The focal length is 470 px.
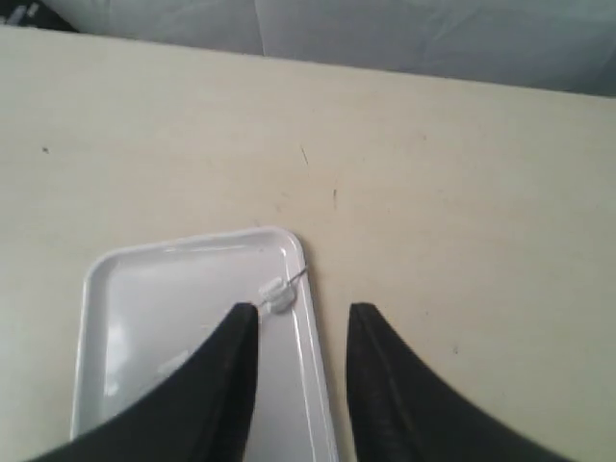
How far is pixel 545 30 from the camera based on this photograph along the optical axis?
0.599 metres

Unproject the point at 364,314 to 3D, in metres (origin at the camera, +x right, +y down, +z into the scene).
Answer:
(0.013, 0.024, 0.110)

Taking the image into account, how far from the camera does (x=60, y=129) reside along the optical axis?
531mm

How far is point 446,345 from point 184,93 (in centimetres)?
39.2

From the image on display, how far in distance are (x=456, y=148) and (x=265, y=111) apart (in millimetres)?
215

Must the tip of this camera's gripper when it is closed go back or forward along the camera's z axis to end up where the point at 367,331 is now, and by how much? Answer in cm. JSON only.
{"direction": "back", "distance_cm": 2.0}

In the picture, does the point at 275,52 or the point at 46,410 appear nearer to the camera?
the point at 46,410

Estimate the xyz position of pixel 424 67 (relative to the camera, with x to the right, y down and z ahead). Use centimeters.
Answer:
(17.4, -20.9, 69.9)

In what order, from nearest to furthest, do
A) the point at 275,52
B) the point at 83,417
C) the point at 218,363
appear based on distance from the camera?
the point at 218,363
the point at 83,417
the point at 275,52

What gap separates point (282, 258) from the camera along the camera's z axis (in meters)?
0.443

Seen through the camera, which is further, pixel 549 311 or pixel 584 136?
pixel 584 136

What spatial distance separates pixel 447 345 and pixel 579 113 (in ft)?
1.021

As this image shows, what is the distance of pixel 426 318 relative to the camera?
416mm

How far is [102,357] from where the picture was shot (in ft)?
1.317

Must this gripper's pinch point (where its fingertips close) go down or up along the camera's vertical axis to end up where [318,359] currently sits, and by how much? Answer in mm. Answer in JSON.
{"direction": "down", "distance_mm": 90}

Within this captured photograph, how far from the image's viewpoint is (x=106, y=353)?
40.4 centimetres

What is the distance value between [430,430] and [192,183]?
45.0 cm

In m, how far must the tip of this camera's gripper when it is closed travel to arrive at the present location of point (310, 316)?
0.295

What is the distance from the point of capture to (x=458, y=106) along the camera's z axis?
0.537m

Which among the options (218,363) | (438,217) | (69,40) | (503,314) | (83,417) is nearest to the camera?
(218,363)

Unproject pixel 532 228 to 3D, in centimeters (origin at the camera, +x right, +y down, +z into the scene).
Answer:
(21.6, 1.7, 45.7)

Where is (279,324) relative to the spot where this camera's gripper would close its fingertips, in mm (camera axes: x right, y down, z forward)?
(-23, 67, 293)

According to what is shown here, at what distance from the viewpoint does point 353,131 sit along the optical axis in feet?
1.712

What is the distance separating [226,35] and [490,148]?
454 millimetres

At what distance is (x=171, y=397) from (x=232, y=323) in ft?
0.093

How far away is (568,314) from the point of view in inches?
16.34
